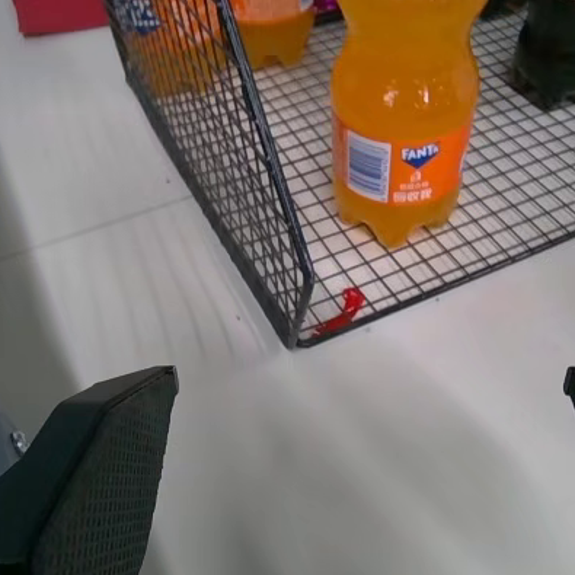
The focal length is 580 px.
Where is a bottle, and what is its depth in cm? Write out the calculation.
Location: (403, 73)
Edges: (334, 112), (472, 117)
Size in the image = sqrt((472 - 334)^2 + (117 - 112)^2) = 138 px
Actual size: about 5.7 cm
Depth = focal length * actual size / size in the image = 580 * 5.7 / 138 = 24.0 cm
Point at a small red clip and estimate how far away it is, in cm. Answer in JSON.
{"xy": [353, 294], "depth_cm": 27.0}
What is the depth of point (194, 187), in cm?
31.6
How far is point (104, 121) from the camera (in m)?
0.359
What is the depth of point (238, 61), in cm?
16.3
